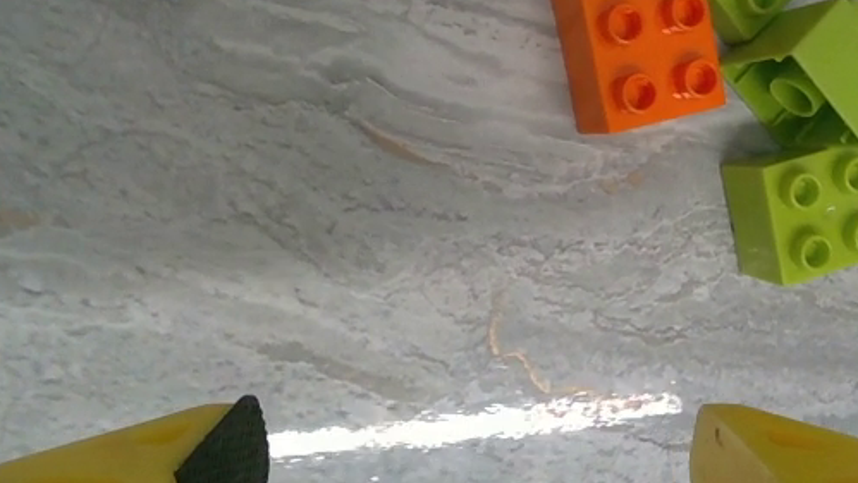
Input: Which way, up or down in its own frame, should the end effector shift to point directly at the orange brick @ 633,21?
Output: Up.
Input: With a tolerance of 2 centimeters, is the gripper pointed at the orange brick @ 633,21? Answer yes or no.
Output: No.
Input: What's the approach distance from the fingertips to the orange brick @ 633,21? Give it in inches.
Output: Around 3.5 inches.
